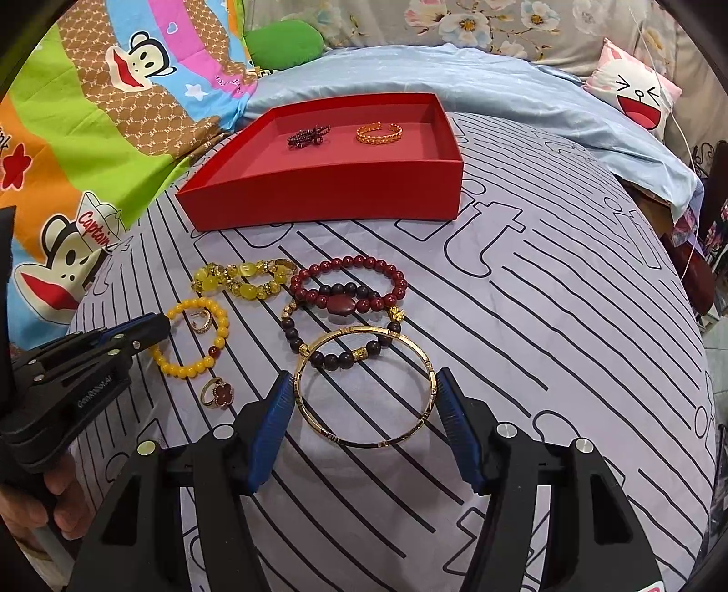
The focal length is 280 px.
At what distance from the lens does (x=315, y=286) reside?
0.181 meters

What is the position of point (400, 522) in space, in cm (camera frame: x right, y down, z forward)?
(1.6, 9.6, 9.9)

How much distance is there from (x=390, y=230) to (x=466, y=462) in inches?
6.46

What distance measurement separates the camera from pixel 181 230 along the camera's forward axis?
0.813 ft

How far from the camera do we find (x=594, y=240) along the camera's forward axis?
0.575ft

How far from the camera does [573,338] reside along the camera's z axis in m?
0.135

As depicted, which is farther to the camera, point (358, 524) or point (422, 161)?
point (422, 161)

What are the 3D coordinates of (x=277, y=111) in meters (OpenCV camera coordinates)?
(-0.129, -0.286, 0.327)

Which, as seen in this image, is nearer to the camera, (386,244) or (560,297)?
(560,297)

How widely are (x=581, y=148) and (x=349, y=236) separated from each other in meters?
0.424

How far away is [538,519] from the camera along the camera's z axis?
3.37 inches

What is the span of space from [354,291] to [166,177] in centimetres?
44.1

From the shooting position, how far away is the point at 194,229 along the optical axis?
242mm

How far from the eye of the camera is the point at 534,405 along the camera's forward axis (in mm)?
120

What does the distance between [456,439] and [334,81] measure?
625 mm

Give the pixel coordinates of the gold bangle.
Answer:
(364,387)

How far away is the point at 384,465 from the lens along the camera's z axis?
11.6cm

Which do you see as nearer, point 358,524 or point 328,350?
point 358,524
